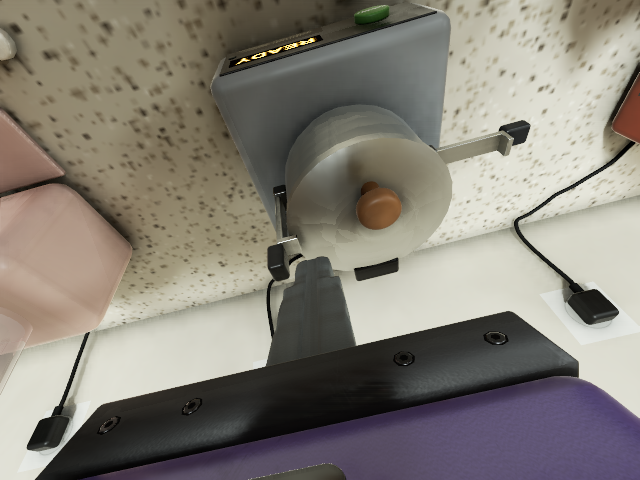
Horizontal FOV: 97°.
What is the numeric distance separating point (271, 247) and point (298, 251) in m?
0.02

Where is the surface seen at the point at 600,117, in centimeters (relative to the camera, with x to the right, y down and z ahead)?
(36.9, -16.1, 37.2)

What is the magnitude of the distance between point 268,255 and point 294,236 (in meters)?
0.02

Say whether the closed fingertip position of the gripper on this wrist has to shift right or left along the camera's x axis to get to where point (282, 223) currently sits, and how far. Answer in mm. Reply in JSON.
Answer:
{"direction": "left", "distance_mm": 27}

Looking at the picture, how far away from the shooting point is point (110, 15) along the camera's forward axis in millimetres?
236

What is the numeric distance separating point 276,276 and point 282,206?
7.1 centimetres

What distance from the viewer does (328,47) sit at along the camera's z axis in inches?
8.17

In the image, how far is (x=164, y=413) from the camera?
66mm

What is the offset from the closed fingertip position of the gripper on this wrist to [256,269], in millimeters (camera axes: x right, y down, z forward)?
(-107, 28, 302)

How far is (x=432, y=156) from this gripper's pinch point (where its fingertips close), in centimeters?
10.6

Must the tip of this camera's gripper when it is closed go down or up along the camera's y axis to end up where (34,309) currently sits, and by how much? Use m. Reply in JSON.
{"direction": "down", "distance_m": 0.043}

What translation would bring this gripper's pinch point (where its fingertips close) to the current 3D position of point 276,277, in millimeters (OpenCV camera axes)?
(-28, 3, 10)

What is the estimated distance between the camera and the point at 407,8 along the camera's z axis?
0.748 ft

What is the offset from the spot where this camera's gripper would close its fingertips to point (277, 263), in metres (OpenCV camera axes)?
(-0.026, -0.007, 0.003)

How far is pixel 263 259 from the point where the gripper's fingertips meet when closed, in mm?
301

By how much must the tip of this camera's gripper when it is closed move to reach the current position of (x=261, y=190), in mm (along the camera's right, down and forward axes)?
(-56, -72, 95)

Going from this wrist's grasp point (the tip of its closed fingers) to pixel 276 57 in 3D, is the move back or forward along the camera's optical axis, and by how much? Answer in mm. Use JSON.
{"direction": "forward", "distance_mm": 26}

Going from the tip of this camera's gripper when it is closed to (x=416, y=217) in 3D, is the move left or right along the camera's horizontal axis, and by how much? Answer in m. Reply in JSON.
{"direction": "right", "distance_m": 0.070}

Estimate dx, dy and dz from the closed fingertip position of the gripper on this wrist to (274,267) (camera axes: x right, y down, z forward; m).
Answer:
(-0.028, -0.005, 0.003)

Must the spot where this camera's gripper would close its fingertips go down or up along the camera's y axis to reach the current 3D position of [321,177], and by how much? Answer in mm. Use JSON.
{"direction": "up", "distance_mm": 62}
